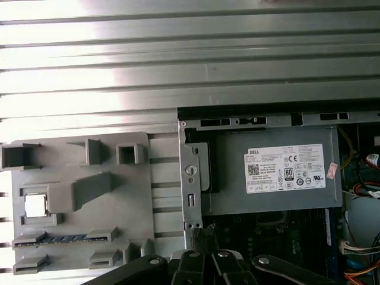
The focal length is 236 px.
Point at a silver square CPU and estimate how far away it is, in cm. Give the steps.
Location: (35, 206)
Opposite edges: (35, 194), (36, 217)
Apparent size = √((36 - 35)² + (217 - 194)²) = 23 px
Actual size ≈ 3.4 cm
Distance = focal length × actual size / apparent size = 236 × 3.4 / 23 = 34.9 cm
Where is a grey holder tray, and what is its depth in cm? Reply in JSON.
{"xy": [58, 159], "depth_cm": 37.0}
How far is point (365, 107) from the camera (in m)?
0.217
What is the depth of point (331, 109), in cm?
21.7
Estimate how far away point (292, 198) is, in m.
0.224
